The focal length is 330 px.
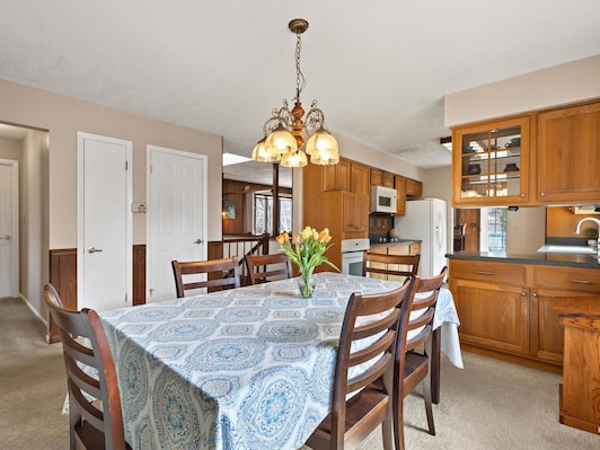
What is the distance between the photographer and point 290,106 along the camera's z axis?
3.48 meters

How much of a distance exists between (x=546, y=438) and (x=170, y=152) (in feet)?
13.6

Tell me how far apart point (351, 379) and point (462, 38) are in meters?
2.28

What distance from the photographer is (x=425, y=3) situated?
186 cm

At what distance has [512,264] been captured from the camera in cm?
276

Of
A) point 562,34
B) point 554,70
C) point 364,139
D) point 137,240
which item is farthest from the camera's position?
point 364,139

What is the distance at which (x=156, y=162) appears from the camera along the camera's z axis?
3829 millimetres

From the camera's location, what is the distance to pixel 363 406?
4.27ft

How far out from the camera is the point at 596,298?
228cm

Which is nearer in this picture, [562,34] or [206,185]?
[562,34]

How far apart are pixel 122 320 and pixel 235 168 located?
6377 mm

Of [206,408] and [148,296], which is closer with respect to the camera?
[206,408]

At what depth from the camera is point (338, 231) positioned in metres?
4.22

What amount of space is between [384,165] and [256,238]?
8.74 ft

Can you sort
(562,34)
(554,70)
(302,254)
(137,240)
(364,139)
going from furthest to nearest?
(364,139) > (137,240) > (554,70) > (562,34) > (302,254)

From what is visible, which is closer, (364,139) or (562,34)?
(562,34)

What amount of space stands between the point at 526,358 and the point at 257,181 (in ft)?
25.4

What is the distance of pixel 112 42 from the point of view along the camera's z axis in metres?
2.21

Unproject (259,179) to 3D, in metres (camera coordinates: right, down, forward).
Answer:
(-1.15, -1.28, 9.21)

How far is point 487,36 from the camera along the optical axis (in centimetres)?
221

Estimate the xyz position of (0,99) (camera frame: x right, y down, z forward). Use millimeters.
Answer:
(-2633, -1101, 2763)

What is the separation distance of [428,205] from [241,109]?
4.10 metres

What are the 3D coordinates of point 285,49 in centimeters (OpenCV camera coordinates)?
(-10, -125, 230)
